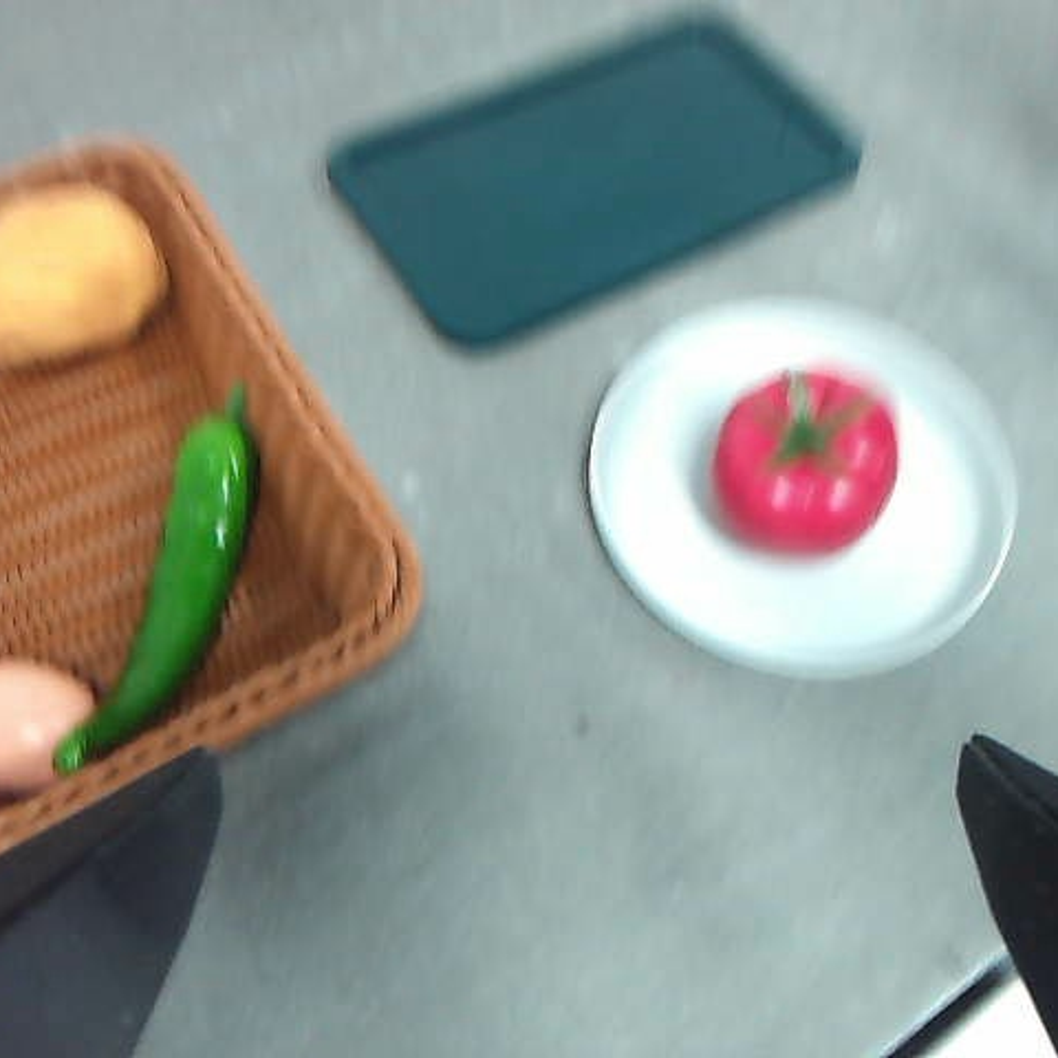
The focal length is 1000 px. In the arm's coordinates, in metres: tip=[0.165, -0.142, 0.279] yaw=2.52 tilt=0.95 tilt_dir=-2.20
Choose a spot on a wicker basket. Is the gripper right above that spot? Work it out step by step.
Wicker basket: at (347, 552)
Going straight down, the gripper lands at: (587, 1049)
Gap right in the image ~ -0.093 m
Gap up in the image ~ 0.166 m
Image right, in the arm's axes = (cos(yaw), sin(yaw)) = (cos(2.52), sin(2.52)) = (-0.813, 0.582)
Image up, in the arm's axes = (-sin(yaw), cos(yaw)) = (-0.582, -0.813)
Move = gap right * image right + gap up * image up = -0.093 * (-0.813, 0.582) + 0.166 * (-0.582, -0.813) = (-0.021, -0.189) m
Target = tip + move = (0.165, -0.142) + (-0.021, -0.189) = (0.144, -0.331) m
Distance to move = sqrt((-0.021)**2 + (-0.189)**2) = 0.190 m
Lined up (within 0.02 m)? 0.190 >= 0.02, so no
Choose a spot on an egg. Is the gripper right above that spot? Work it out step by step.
Egg: at (7, 724)
Going straight down, the gripper lands at: (587, 1049)
Gap right in the image ~ -0.199 m
Gap up in the image ~ 0.094 m
Image right, in the arm's axes = (cos(yaw), sin(yaw)) = (cos(2.52), sin(2.52)) = (-0.813, 0.582)
Image up, in the arm's axes = (-sin(yaw), cos(yaw)) = (-0.582, -0.813)
Move = gap right * image right + gap up * image up = -0.199 * (-0.813, 0.582) + 0.094 * (-0.582, -0.813) = (0.107, -0.192) m
Target = tip + move = (0.165, -0.142) + (0.107, -0.192) = (0.272, -0.334) m
Distance to move = sqrt(0.107**2 + (-0.192)**2) = 0.220 m
Lined up (within 0.02 m)? 0.220 >= 0.02, so no
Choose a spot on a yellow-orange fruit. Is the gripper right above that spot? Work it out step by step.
Yellow-orange fruit: at (56, 267)
Going straight down, the gripper lands at: (587, 1049)
Gap right in the image ~ -0.222 m
Gap up in the image ~ 0.283 m
Image right, in the arm's axes = (cos(yaw), sin(yaw)) = (cos(2.52), sin(2.52)) = (-0.813, 0.582)
Image up, in the arm's axes = (-sin(yaw), cos(yaw)) = (-0.582, -0.813)
Move = gap right * image right + gap up * image up = -0.222 * (-0.813, 0.582) + 0.283 * (-0.582, -0.813) = (0.016, -0.359) m
Target = tip + move = (0.165, -0.142) + (0.016, -0.359) = (0.181, -0.501) m
Distance to move = sqrt(0.016**2 + (-0.359)**2) = 0.359 m
Lined up (within 0.02 m)? 0.359 >= 0.02, so no
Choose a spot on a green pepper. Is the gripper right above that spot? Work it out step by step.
Green pepper: at (192, 565)
Going straight down, the gripper lands at: (587, 1049)
Gap right in the image ~ -0.153 m
Gap up in the image ~ 0.161 m
Image right, in the arm's axes = (cos(yaw), sin(yaw)) = (cos(2.52), sin(2.52)) = (-0.813, 0.582)
Image up, in the arm's axes = (-sin(yaw), cos(yaw)) = (-0.582, -0.813)
Move = gap right * image right + gap up * image up = -0.153 * (-0.813, 0.582) + 0.161 * (-0.582, -0.813) = (0.031, -0.220) m
Target = tip + move = (0.165, -0.142) + (0.031, -0.220) = (0.196, -0.362) m
Distance to move = sqrt(0.031**2 + (-0.220)**2) = 0.222 m
Lined up (within 0.02 m)? 0.222 >= 0.02, so no
